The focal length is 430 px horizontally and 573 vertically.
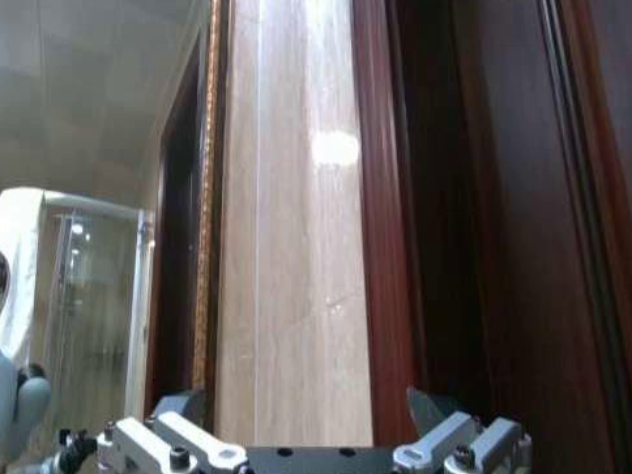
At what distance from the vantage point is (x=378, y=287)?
51.3 centimetres

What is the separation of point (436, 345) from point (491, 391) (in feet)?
0.257

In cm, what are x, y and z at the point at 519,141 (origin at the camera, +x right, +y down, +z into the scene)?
(23.2, -8.2, 50.9)

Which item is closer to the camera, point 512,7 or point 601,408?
point 601,408

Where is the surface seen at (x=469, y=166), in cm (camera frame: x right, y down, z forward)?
(19.3, -6.7, 55.7)

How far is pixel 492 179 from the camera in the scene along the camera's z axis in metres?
0.530

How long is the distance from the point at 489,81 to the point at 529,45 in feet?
0.178

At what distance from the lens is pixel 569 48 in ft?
1.563

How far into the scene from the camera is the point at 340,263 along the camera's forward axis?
0.634 metres

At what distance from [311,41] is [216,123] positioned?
23.8 centimetres

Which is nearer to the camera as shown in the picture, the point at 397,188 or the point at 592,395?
the point at 592,395

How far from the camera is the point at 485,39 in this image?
0.576 m

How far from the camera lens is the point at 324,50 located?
2.515ft

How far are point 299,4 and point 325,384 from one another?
585 mm

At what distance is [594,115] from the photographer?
0.445 m

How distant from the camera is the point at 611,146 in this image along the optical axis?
0.426 metres

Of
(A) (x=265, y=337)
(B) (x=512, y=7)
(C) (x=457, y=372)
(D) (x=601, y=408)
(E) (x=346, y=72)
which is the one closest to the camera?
(D) (x=601, y=408)

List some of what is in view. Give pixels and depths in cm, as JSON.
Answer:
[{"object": "dark wooden door", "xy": [594, 200], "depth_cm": 43.0}]
